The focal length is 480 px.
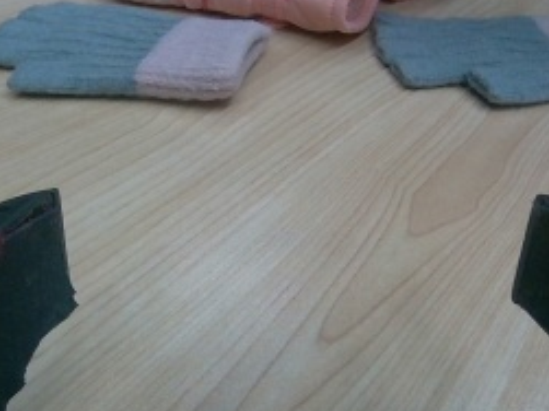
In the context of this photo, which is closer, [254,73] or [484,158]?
[484,158]

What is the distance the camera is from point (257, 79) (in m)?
0.260

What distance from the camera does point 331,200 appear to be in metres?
0.190

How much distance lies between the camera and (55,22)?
277 millimetres

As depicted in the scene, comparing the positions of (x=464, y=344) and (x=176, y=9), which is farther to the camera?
(x=176, y=9)

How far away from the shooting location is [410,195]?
0.640 feet

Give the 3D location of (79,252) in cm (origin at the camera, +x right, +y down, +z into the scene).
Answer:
(-6.7, 1.6, 16.0)

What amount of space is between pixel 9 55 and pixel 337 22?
0.617 ft

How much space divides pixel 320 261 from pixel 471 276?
5.1 cm

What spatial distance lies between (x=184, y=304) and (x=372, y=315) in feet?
0.193

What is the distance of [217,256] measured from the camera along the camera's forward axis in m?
0.163

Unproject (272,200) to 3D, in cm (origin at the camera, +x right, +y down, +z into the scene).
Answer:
(-0.1, -0.2, 18.8)

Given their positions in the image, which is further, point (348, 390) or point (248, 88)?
point (248, 88)

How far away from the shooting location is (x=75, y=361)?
0.430 feet

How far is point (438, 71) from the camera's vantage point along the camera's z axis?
26.4cm

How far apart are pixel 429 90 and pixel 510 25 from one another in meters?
0.097

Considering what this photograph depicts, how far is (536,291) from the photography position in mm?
90

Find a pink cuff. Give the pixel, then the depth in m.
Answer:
[202,57], 0.242 m
